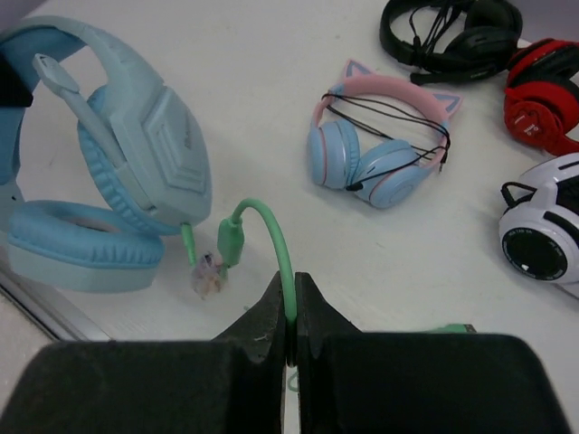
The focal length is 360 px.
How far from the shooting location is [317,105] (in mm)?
463

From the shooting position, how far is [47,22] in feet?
0.813

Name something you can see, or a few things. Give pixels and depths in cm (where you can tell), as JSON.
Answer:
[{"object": "cable", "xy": [271, 227]}, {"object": "cups", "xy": [136, 172], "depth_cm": 22.1}]

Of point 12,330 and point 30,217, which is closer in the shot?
point 30,217

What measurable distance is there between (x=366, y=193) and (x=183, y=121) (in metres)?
0.226

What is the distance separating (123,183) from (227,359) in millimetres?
219

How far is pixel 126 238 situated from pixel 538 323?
0.432m

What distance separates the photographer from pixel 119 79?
0.764 feet

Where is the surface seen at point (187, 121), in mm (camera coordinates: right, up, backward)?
(-80, 73, -265)

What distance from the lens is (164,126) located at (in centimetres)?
23.5

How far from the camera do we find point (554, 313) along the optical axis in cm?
39.8

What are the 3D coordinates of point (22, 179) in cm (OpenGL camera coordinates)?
(-37.1, 5.5, -48.0)

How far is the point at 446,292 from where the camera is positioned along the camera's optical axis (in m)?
0.410

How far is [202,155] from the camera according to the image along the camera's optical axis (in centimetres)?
26.6

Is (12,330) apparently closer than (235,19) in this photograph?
Yes

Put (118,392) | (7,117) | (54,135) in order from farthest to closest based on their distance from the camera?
1. (54,135)
2. (7,117)
3. (118,392)

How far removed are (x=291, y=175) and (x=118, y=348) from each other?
1.455 ft

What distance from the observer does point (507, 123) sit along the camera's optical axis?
0.466 m
